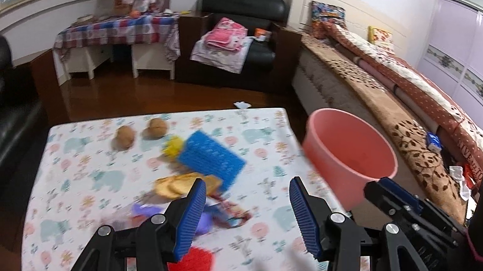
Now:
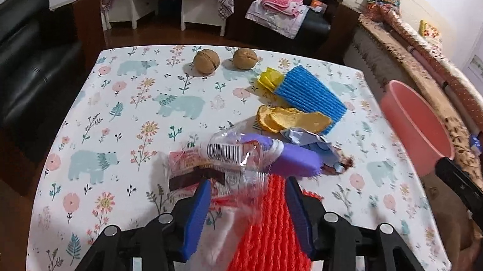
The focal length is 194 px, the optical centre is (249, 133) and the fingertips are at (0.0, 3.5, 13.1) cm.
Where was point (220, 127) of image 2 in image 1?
[135, 197]
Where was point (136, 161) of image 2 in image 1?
[81, 227]
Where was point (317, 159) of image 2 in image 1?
[210, 219]
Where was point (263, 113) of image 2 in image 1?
[164, 183]
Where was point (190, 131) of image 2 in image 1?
[114, 202]
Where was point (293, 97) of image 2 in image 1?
[193, 161]
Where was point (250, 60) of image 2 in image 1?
[160, 130]
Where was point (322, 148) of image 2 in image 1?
[213, 208]
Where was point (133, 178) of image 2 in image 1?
[81, 240]
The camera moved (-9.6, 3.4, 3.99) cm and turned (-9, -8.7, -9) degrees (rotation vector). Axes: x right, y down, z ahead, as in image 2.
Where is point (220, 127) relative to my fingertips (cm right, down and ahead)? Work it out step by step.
In image 1: (135, 197)
Lens distortion: too large to triangulate
Depth ~ 21.1 cm
Right of the camera = (x - centre x) * depth / focal length = (220 - 249) * 21.1 / 194 = -3.2 cm
Down from the camera = (y - centre y) * depth / focal length = (127 - 133) * 21.1 / 194 = -0.7 cm
From the fingertips = (right, down, depth) - fingertips = (-3.2, -0.7, 21.1) - (0.0, 3.5, 13.1) = (-3.2, -4.2, 8.0) cm
Would closing now pinch that exact spot? no
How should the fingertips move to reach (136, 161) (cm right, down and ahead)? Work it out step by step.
In image 1: (81, 227)
Lens distortion: too large to triangulate
Depth ~ 16.5 cm
Right of the camera ~ -11.0 cm
Down from the camera ~ 2.7 cm
From the fingertips = (right, down, depth) - fingertips = (-11.0, 2.7, 16.5) - (0.0, 3.5, 13.1) = (-11.0, -0.8, 3.4) cm
Would closing now pinch that exact spot? no
